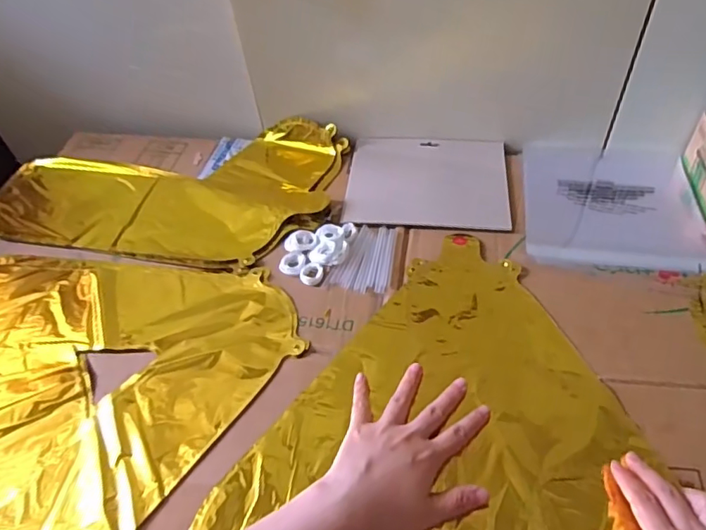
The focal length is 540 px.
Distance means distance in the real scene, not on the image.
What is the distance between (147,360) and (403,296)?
10.03 inches

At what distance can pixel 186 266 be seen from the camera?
606mm

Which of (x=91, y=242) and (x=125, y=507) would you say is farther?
(x=91, y=242)

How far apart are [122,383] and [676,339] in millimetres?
521

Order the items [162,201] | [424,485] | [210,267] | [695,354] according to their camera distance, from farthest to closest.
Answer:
[162,201] → [210,267] → [695,354] → [424,485]

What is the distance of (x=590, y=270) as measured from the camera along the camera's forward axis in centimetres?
55.8

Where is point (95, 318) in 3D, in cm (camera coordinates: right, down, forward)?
(-25.8, 5.3, 56.6)

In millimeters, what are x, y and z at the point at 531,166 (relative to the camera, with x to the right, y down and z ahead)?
(248, -136, 726)

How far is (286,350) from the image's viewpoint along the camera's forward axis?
0.522 meters

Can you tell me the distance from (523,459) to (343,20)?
0.505 metres

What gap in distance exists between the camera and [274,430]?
1.549 ft

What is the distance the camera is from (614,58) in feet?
1.981

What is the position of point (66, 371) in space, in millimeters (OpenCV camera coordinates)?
(-267, 99, 529)

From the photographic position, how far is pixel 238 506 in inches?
17.15

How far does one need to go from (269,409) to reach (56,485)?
17.8cm

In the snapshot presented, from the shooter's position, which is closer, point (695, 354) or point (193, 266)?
point (695, 354)

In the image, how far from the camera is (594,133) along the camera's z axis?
67.9 cm

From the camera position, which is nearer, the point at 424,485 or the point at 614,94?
the point at 424,485

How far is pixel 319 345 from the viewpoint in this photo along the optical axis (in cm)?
52.7

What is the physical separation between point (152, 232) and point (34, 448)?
0.253m

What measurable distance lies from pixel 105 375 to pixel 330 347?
21.0 cm

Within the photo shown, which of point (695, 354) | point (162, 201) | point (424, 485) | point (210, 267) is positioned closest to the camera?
point (424, 485)

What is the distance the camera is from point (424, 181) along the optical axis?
0.674 m
